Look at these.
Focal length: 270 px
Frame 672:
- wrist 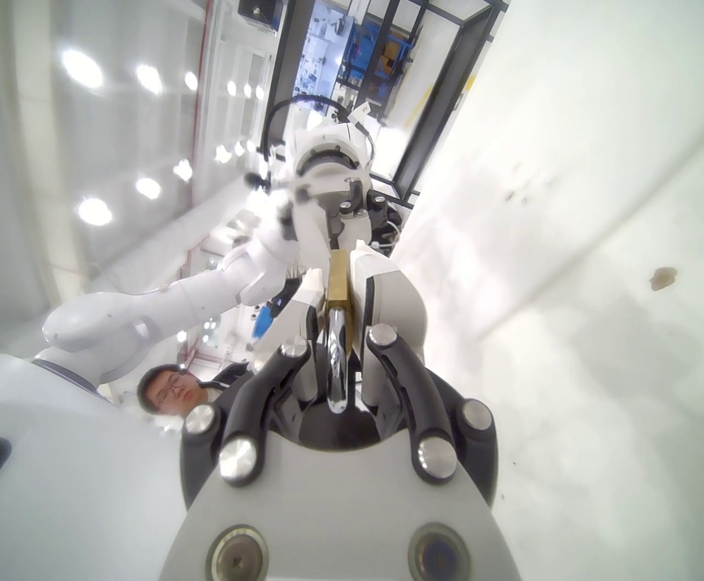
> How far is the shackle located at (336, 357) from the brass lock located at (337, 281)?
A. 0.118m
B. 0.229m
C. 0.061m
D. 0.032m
D
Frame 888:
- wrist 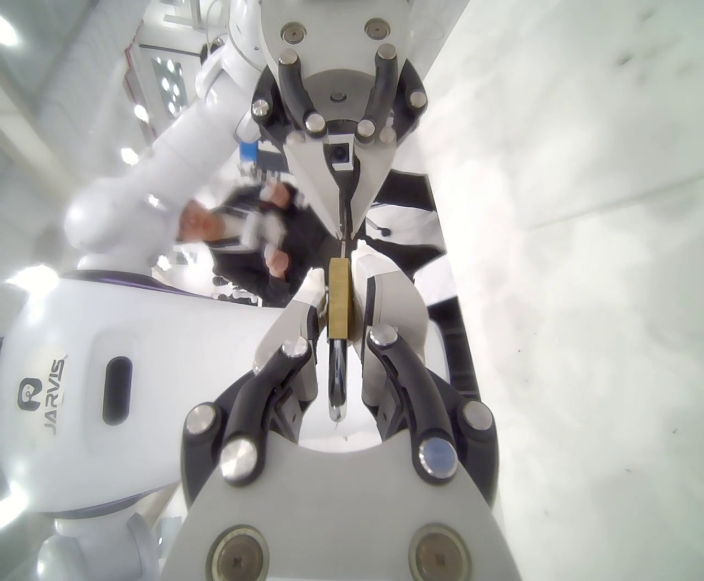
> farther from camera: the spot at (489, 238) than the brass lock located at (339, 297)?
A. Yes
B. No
A
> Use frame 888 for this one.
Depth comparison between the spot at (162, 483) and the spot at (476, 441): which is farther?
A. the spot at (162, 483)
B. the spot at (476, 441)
A
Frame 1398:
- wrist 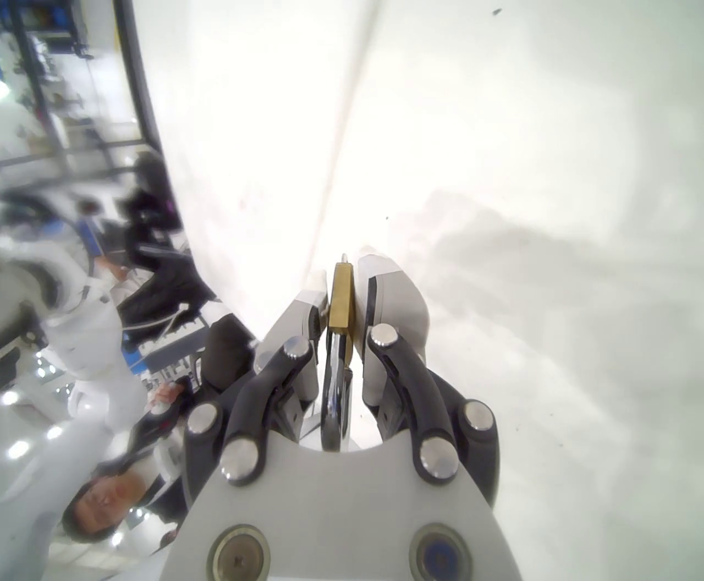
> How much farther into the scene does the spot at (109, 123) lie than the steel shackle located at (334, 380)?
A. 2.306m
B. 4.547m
A
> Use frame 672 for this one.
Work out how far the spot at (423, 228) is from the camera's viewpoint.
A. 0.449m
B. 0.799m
A
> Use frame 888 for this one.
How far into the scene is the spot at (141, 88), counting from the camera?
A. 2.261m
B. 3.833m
B
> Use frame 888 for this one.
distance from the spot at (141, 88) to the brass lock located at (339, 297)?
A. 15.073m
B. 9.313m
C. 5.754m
C
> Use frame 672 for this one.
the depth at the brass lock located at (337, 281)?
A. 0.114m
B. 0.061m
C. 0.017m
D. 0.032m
A
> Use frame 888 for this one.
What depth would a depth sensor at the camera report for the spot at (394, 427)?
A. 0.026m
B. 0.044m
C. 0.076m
C
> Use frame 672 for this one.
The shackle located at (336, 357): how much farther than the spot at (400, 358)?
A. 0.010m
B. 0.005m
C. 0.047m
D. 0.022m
D
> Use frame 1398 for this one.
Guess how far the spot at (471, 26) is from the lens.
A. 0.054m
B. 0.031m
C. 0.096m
C
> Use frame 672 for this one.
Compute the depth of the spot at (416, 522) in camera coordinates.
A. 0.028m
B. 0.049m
B
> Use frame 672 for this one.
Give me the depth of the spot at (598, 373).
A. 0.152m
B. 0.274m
A
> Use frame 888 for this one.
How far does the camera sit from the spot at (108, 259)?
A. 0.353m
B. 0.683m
A
